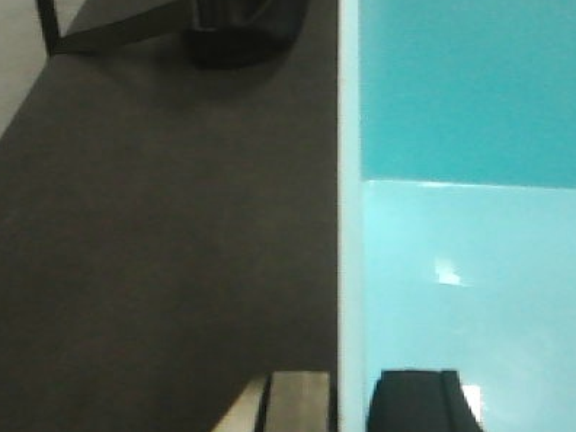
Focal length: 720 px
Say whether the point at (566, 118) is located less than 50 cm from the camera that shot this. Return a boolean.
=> true
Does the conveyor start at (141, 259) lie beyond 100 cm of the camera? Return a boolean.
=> false
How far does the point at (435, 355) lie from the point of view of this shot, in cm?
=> 19.5
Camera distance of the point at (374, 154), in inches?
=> 8.5
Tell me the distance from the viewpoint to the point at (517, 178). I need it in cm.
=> 22.5
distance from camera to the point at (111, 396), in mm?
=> 489
